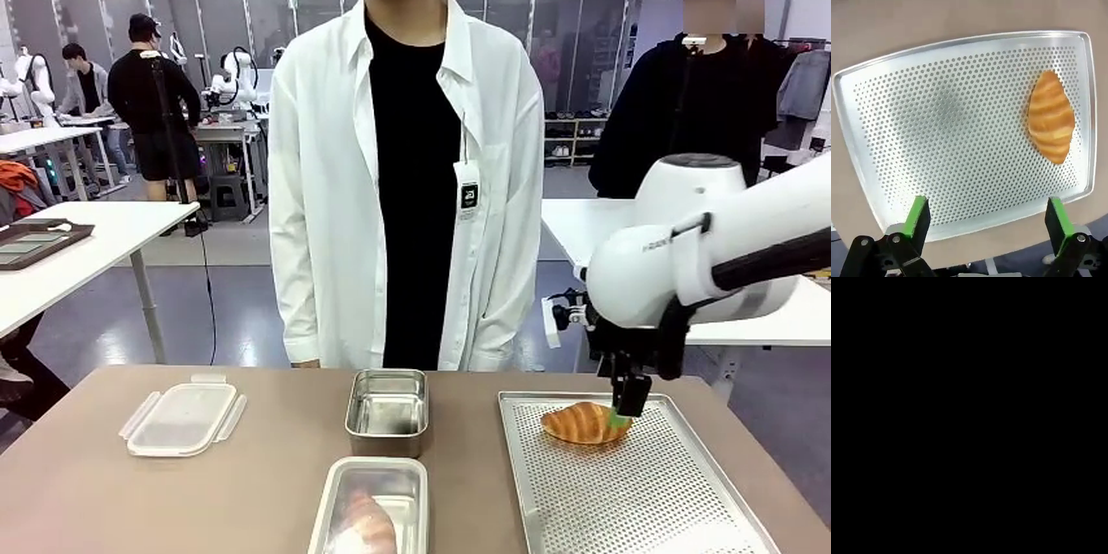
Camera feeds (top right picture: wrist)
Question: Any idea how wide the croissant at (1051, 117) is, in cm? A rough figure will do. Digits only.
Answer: 7

